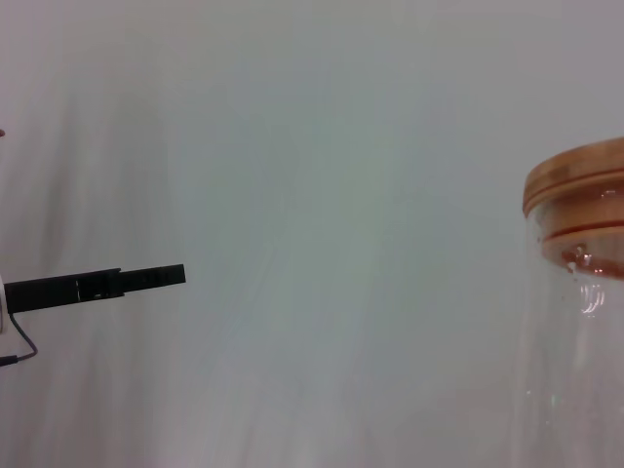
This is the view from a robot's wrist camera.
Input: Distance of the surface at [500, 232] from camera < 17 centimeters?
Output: nope
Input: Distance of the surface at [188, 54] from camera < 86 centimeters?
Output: yep
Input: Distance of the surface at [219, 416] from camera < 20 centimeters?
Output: nope
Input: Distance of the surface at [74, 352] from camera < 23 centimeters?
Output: nope
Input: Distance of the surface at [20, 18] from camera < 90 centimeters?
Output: yep
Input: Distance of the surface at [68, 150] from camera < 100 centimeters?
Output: yep
